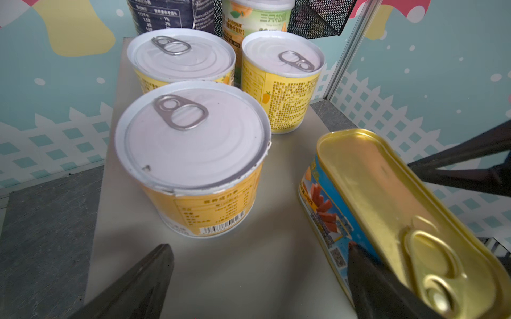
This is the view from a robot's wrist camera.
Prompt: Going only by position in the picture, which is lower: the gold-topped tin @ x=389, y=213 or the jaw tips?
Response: the jaw tips

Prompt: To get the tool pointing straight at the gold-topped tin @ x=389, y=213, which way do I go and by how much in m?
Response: right by 0.067 and up by 0.022

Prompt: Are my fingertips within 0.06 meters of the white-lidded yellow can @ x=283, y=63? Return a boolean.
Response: false

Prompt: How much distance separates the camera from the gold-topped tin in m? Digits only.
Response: 0.090

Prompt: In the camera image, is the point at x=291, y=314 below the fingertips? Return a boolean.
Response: true

